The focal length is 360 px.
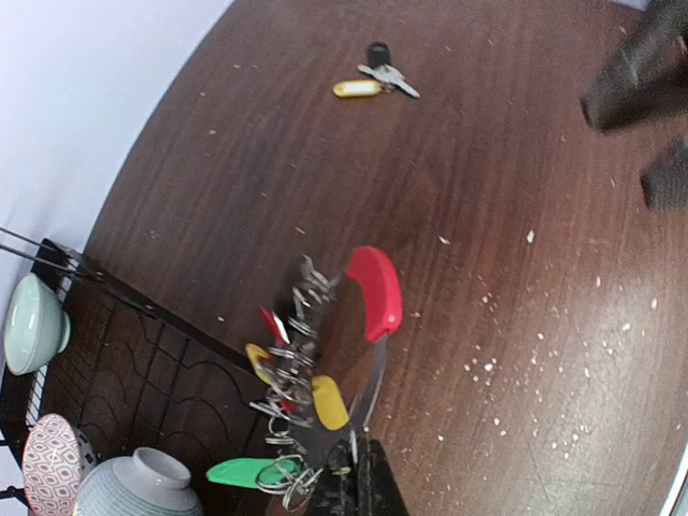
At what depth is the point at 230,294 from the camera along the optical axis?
0.32 metres

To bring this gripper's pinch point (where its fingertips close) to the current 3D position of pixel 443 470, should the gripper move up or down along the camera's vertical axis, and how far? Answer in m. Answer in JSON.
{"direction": "down", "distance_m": 0.093}

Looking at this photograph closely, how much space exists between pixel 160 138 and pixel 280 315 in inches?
12.55

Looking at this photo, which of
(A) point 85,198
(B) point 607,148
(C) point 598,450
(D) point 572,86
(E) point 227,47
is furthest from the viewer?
(E) point 227,47

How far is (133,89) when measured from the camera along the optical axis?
1.348 feet

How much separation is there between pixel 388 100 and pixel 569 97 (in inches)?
7.04

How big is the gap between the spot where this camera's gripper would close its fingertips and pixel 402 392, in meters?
0.17

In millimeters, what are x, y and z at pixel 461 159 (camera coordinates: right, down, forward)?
(91, -93, 290)

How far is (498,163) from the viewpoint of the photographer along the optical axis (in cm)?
28.0

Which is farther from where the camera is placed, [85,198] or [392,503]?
[85,198]

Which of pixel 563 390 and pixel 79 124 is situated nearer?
pixel 563 390

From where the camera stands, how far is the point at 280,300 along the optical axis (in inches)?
11.84

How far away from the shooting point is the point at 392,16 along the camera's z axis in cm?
36.6

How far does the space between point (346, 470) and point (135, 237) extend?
0.41 m

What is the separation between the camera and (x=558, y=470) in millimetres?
204

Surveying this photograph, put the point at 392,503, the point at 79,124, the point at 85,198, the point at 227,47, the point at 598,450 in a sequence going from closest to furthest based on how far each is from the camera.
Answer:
the point at 392,503, the point at 598,450, the point at 79,124, the point at 85,198, the point at 227,47

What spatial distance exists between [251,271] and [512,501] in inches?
11.29

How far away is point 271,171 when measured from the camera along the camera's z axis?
34.3 cm

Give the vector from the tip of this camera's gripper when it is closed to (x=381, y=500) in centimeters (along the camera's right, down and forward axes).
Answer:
(0.4, -0.6, -3.1)

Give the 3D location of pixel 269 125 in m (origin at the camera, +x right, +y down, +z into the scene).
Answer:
(-0.092, -0.155, 0.362)

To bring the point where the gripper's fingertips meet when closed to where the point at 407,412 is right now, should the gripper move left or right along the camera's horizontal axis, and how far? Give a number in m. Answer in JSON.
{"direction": "right", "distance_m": 0.038}

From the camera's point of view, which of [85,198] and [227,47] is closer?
[85,198]

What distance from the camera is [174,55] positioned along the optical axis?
0.45 m

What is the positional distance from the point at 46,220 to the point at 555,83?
61.7cm

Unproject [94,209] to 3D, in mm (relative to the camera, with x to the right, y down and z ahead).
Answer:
(-368, -85, 415)

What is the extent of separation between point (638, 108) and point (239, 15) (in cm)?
59.1

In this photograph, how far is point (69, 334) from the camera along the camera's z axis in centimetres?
34.3
